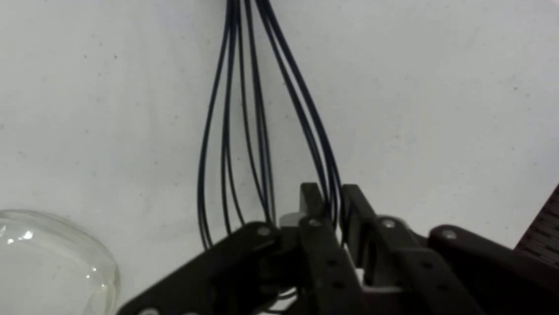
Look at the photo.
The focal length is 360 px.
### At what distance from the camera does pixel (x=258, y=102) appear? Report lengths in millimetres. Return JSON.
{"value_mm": 181}

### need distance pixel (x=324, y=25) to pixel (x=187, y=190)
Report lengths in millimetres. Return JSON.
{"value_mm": 106}

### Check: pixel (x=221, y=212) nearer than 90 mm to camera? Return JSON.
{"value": false}

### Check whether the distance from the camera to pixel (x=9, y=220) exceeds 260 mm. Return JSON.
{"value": false}

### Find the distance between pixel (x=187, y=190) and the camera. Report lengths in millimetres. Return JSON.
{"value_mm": 186}

